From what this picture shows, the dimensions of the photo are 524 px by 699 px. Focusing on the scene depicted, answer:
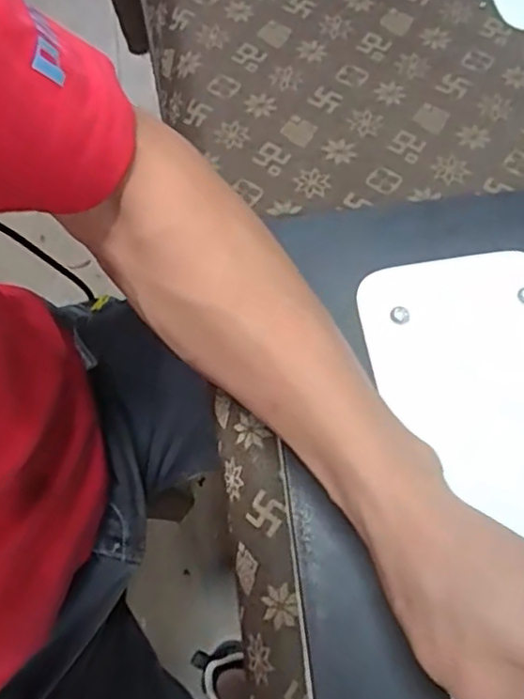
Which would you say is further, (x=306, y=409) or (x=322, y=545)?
(x=322, y=545)

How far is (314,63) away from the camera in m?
0.471

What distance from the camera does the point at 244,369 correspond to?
1.024 ft

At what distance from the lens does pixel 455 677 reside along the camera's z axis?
10.26 inches

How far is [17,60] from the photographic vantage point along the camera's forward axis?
0.253m

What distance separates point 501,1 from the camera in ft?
1.598

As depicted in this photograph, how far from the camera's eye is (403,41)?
0.474 m

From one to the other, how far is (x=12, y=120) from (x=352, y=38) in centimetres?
31.1

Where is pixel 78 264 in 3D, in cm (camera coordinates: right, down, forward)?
(-34.8, -16.3, 121.5)

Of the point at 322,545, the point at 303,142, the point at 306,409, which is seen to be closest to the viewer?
the point at 306,409

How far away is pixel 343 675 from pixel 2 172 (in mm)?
282

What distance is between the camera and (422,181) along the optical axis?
43.2 cm

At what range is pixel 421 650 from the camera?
0.269 m

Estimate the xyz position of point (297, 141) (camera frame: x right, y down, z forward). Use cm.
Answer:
(2.5, -14.6, 44.4)

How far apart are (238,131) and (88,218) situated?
0.162 metres

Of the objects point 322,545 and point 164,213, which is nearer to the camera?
point 164,213

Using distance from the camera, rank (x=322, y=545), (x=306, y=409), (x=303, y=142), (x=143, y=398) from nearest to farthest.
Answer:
(x=306, y=409) < (x=322, y=545) < (x=303, y=142) < (x=143, y=398)

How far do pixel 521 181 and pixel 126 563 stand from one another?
1.295ft

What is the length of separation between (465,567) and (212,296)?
15.9cm

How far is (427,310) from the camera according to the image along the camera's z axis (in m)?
0.387

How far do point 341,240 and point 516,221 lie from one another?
0.113 metres

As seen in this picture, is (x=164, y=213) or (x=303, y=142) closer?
(x=164, y=213)

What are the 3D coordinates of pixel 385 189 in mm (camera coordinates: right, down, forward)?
(83, -109, 431)
